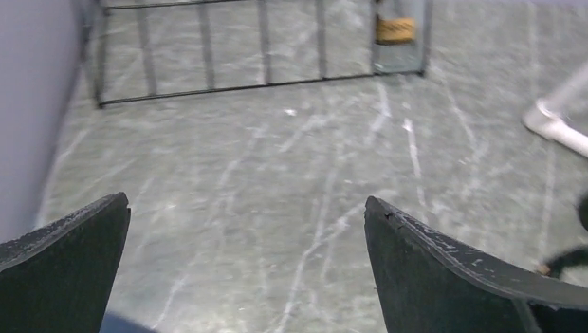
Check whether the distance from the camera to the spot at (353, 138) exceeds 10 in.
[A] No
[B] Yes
[B]

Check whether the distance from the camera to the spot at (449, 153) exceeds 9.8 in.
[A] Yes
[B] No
[A]

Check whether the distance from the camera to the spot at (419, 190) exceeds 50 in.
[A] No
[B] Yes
[A]

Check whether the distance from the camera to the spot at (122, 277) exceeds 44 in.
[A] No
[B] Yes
[A]

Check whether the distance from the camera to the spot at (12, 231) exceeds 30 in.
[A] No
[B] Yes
[A]

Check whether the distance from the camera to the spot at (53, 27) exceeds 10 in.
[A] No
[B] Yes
[B]

